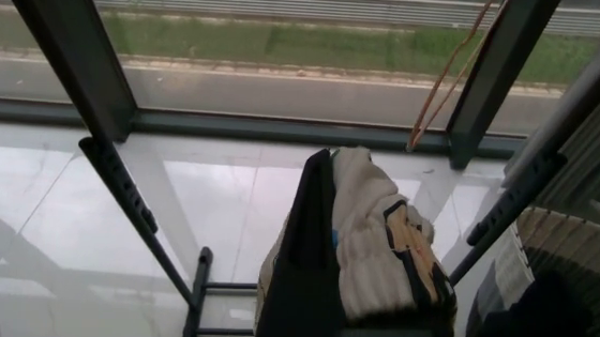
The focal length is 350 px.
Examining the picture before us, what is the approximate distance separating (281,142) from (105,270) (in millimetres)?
817

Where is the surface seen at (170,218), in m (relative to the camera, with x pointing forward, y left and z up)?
(1.287, 0.480, -0.187)

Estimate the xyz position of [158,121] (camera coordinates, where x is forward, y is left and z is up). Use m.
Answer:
(1.518, 0.621, 0.205)

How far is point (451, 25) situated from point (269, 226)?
0.946 meters

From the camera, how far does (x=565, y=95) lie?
3.781 feet

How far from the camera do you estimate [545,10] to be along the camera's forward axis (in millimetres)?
1036

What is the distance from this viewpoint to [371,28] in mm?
1212

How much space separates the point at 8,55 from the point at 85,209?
0.703 meters

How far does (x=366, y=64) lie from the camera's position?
1.321 m

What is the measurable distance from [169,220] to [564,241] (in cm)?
121.9

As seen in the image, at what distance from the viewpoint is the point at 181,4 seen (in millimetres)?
1191

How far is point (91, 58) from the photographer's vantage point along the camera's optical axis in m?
1.221

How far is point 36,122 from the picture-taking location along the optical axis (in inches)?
60.77

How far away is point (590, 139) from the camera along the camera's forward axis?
1167 millimetres

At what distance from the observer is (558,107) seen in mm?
1180

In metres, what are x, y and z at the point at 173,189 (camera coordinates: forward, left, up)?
(1.366, 0.500, -0.085)

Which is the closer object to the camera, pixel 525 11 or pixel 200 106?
pixel 525 11

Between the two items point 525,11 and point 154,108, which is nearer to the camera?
point 525,11

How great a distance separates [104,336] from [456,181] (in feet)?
4.507

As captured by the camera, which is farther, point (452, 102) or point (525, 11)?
point (452, 102)

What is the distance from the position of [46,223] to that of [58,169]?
0.836 ft
